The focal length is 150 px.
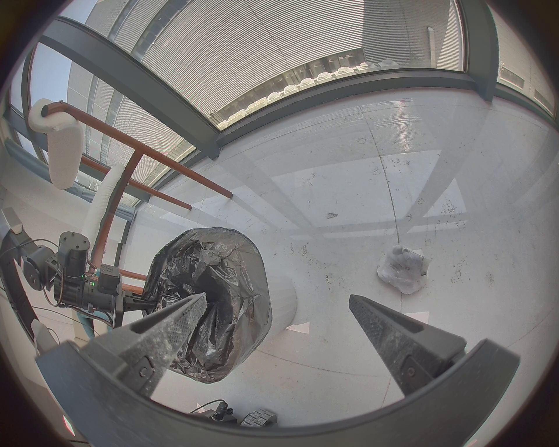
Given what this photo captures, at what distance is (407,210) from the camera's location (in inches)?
11.69

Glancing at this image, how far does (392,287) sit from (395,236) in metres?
0.12

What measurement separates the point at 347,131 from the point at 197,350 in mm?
670

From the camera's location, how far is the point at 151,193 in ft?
1.92

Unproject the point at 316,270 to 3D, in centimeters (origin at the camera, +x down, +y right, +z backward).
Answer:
(11.5, 9.4, -36.7)

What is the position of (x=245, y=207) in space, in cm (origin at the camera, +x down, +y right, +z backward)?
(-6.3, -12.7, -56.3)

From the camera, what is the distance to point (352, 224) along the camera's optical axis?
0.36 meters

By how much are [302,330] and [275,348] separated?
0.337 ft

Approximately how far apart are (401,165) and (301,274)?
40.9 centimetres

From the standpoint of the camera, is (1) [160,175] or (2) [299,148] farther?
(1) [160,175]

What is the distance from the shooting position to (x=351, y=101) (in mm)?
479

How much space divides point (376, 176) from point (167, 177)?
1534 millimetres

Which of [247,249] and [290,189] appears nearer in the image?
[247,249]

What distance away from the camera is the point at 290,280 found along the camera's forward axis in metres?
0.39

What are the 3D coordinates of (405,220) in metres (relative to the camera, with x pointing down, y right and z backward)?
(-0.011, 0.301, -0.294)

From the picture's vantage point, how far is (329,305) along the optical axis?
0.32 metres

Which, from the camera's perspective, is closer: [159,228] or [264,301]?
[264,301]

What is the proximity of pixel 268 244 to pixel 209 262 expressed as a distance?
28.7 centimetres

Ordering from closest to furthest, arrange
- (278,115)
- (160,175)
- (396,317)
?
(396,317)
(278,115)
(160,175)

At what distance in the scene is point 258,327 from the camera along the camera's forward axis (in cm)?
17.7

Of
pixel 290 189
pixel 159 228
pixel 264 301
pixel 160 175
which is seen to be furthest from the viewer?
pixel 160 175

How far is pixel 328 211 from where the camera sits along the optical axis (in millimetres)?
400

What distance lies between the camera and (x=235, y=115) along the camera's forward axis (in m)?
0.72
